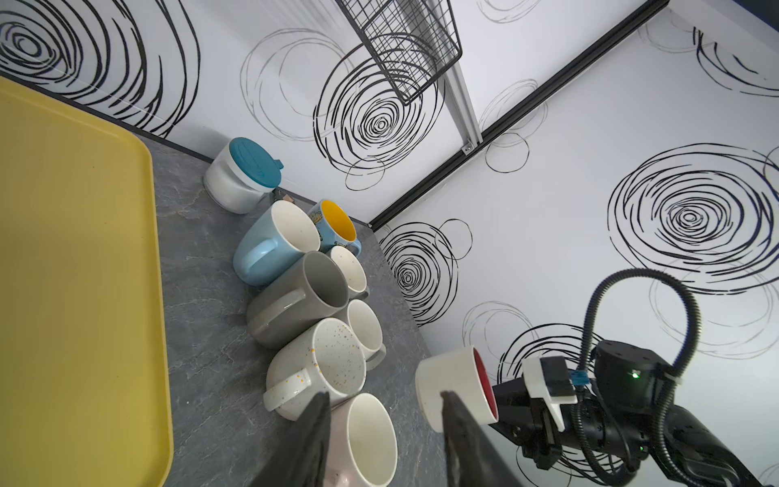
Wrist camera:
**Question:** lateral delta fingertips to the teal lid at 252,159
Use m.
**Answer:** 0.197 meters left.

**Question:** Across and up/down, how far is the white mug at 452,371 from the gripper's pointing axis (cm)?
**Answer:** 8.1 centimeters right, then 17.9 centimeters down.

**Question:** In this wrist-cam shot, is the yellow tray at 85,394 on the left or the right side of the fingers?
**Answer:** Left.

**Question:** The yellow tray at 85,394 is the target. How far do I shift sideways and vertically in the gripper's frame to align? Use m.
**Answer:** 0.228 meters left, then 0.098 meters down.

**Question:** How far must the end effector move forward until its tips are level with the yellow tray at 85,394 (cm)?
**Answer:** 7.9 centimeters.

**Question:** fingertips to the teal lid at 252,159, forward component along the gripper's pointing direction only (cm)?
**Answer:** 36.5 centimeters.

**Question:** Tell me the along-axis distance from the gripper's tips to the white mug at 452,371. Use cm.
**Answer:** 16.5 centimeters.

